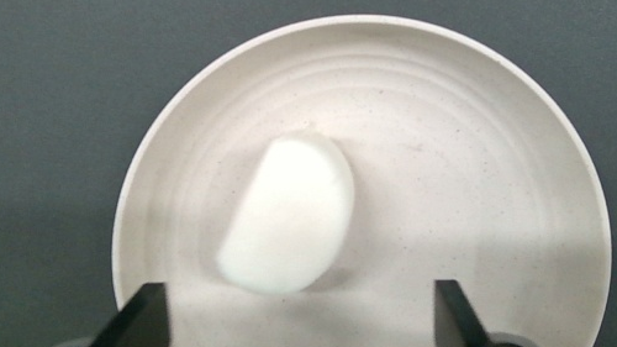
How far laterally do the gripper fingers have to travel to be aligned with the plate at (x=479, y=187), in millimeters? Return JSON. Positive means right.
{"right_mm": 74}
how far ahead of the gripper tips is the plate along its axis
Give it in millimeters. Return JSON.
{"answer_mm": 46}
